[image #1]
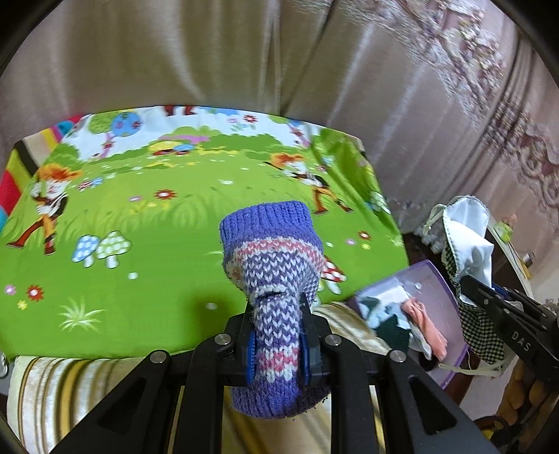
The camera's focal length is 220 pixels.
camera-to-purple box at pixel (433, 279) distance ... 42.9 centimetres
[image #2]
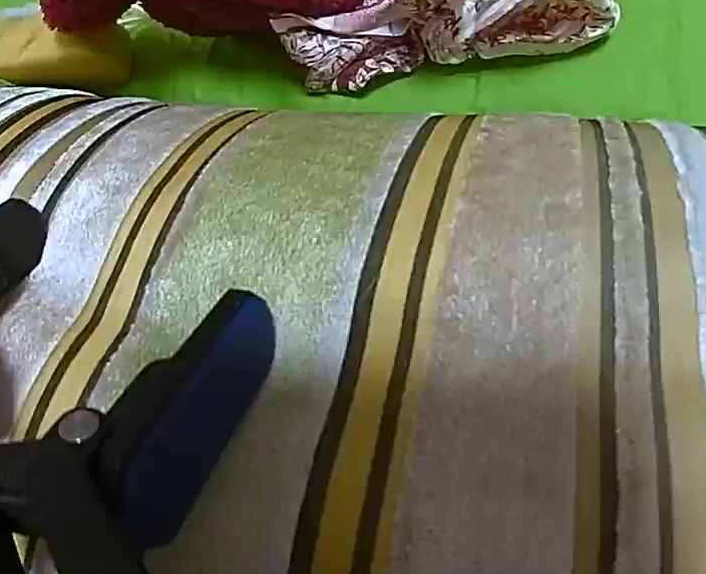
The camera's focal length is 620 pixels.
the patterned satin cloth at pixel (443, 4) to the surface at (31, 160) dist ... 15.7 centimetres
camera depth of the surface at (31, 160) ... 17.1 centimetres
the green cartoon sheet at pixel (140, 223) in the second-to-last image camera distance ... 28.7 centimetres
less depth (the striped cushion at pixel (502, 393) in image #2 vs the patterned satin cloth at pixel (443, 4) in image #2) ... The striped cushion
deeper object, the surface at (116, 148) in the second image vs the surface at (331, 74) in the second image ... The surface at (331, 74) in the second image
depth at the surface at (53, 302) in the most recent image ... 14.0 centimetres
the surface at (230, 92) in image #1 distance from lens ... 52.8 centimetres
